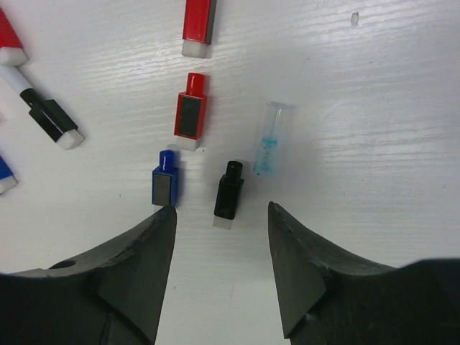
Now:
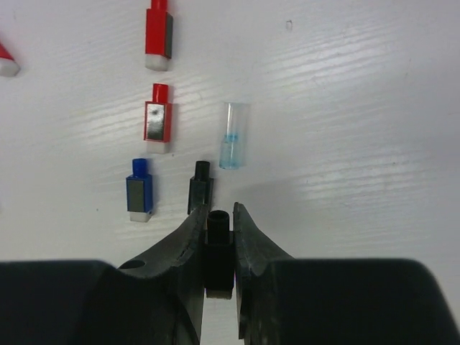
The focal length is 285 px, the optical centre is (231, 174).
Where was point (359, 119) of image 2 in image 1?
[414, 136]
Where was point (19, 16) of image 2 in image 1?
out of view
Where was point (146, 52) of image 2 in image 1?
[184, 38]
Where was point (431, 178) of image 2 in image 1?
out of view
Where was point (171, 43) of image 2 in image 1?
[213, 27]
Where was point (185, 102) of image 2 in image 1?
[221, 95]
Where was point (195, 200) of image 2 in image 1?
[224, 201]
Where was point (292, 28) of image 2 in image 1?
[358, 22]
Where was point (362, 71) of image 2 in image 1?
[431, 83]
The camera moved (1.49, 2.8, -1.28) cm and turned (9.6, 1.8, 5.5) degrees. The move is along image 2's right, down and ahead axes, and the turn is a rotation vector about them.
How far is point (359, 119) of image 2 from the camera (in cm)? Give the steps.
Match in image 1: (414, 136)
Lens distortion: small
With the camera's turn undone = (414, 136) rotated by (-9.6, -1.8, -5.5) degrees = (397, 168)
Shift in y = 168 − 119 = 49 px
Pixels from centre = 168 − 174 = -6 px
Depth = (focal length × move down − pixels from centre × move ahead) ÷ shift = (285 × 2.8 − (-6) × (-1.28)) ÷ 49 = (798 − 7.68) ÷ 49 = 790.32 ÷ 49 = 16.1 cm
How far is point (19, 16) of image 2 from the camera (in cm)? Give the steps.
Match in image 1: out of view, so can't triangulate
Estimated depth ≈ 17.0 cm
